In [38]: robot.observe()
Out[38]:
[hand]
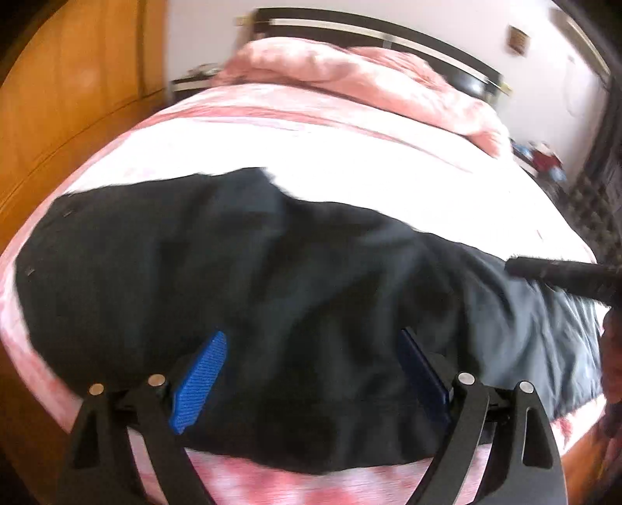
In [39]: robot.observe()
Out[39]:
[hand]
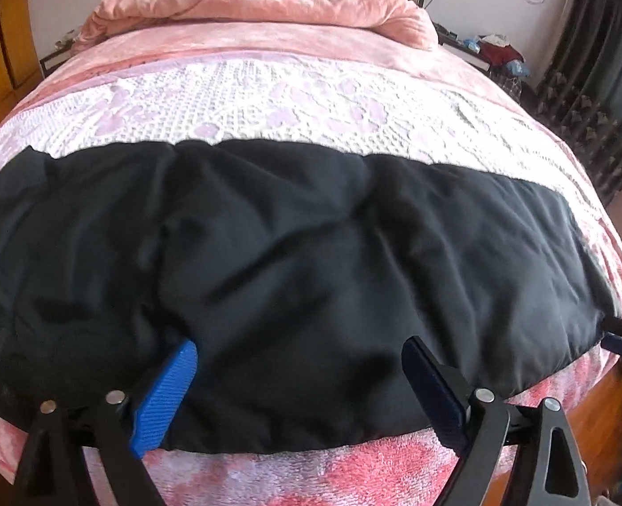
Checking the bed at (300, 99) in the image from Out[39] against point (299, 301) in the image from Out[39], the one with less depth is point (299, 301) in the image from Out[39].
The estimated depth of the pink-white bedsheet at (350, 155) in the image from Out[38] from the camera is 384 millimeters.
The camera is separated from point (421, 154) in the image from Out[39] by 274 millimeters.
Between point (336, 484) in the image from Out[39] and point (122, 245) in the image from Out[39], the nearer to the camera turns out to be point (336, 484) in the image from Out[39].
